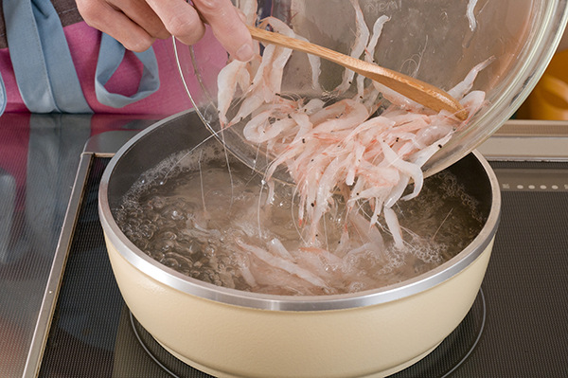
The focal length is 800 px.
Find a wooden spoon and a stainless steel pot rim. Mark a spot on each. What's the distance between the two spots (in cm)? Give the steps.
Wooden spoon: pixel (372, 73), depth ≈ 56.1 cm
Stainless steel pot rim: pixel (292, 301), depth ≈ 48.2 cm
Offset across the image ≈ 15.9 cm
Depth offset = 56.1 - 48.2 = 7.9 cm
Total distance = sqrt(offset across the image^2 + depth offset^2) = sqrt(15.9^2 + 7.9^2) = 17.8 cm
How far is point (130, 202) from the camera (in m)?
0.657
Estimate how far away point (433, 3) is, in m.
0.601
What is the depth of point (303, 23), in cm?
62.0
